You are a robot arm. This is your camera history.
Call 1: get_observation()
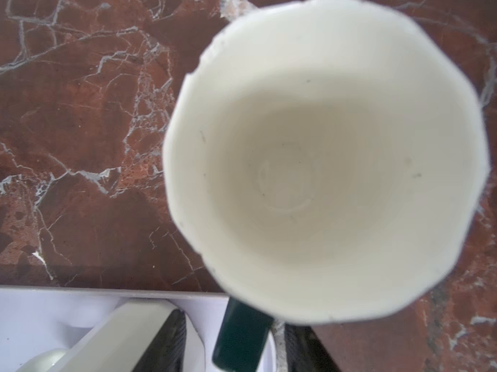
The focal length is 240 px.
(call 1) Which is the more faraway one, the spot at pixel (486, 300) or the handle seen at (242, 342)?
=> the spot at pixel (486, 300)
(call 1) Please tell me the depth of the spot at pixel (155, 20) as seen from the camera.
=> approx. 188 mm
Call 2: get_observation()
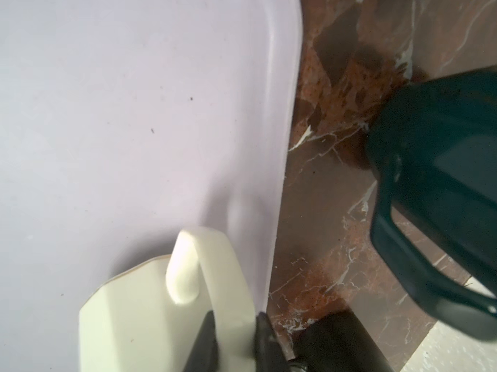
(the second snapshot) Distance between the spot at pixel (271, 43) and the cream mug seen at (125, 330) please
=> approx. 129 mm
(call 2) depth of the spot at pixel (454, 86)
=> approx. 115 mm
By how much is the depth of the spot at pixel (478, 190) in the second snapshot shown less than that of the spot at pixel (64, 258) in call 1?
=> 96 mm
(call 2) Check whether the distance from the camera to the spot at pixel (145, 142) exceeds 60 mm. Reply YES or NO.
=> YES
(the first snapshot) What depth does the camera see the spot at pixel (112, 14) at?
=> approx. 190 mm
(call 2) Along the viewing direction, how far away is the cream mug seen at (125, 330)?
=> approx. 101 mm
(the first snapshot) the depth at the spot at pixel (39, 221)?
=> approx. 191 mm
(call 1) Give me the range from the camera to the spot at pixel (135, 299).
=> approx. 177 mm
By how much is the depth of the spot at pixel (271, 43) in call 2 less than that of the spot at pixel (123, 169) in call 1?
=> 85 mm
